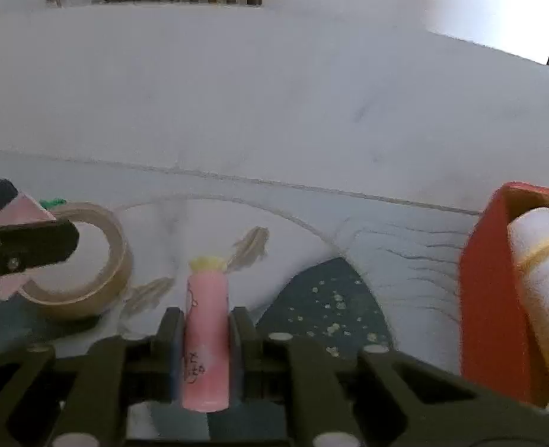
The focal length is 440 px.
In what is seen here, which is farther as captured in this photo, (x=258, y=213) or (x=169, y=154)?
(x=169, y=154)

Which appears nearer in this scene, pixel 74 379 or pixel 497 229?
pixel 74 379

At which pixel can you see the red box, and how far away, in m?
[491,284], 0.217 m

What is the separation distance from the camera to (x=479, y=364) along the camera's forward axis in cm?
20.6

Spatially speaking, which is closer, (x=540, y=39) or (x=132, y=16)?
(x=132, y=16)

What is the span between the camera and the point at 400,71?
1.364 feet

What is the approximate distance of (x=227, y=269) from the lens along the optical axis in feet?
0.872

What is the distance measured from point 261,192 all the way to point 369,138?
106 mm

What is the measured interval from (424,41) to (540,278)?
1.133 ft

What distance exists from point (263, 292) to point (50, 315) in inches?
4.94

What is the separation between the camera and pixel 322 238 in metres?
0.283

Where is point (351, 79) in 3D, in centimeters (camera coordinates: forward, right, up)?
(40.1, 7.6, 13.5)

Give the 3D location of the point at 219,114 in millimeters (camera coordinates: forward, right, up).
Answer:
(363, -45, 92)

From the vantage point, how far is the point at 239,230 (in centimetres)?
28.5

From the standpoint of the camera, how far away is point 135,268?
263 millimetres

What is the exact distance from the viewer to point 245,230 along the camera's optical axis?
0.936ft

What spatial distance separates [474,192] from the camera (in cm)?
31.6

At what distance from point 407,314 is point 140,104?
0.921 feet
